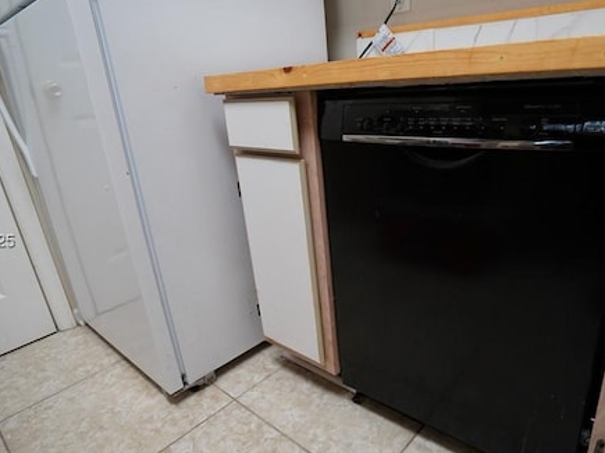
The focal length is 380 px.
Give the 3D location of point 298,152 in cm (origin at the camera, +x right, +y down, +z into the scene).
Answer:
(0, -16, 86)

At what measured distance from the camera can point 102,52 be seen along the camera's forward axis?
91 cm

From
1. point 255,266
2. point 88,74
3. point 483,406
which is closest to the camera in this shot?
point 483,406

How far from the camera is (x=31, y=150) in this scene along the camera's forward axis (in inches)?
54.1

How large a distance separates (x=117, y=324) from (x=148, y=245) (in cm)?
45

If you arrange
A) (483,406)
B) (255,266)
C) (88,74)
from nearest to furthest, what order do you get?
(483,406) → (88,74) → (255,266)

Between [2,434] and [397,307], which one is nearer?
[397,307]

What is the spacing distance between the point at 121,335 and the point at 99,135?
70 cm

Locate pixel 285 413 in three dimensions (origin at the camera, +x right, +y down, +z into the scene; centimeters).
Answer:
(-4, 53, 108)

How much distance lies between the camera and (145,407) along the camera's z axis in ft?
3.89

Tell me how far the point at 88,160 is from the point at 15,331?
3.15ft

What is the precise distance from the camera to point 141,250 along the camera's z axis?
104 cm

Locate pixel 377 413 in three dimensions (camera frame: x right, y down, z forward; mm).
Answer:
(213, 524, 1030)

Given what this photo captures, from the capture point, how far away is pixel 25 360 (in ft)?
5.03

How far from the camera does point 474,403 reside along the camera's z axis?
735 mm

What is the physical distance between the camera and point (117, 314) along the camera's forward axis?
4.23 feet

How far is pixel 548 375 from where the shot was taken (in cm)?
61

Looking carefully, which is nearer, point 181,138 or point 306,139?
point 306,139

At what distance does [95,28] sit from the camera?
2.96 feet

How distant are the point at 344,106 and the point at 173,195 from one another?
531mm

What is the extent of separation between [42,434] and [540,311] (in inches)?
51.9

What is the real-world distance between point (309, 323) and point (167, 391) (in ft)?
1.59
